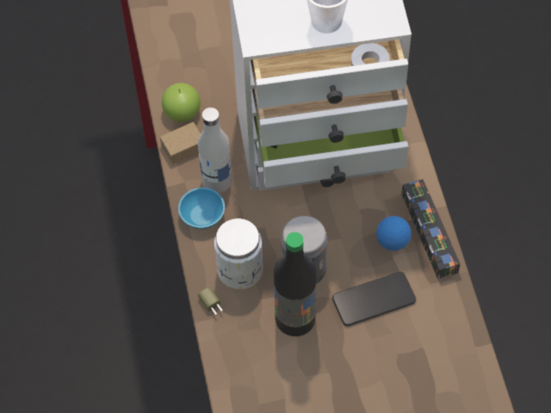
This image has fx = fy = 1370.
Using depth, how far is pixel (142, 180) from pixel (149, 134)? Roughly 0.13 m
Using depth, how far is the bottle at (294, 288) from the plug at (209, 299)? Roughly 0.24 m
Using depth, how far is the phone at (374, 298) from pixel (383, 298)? Roughly 0.02 m
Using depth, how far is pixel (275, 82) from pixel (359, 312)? Roughly 0.50 m
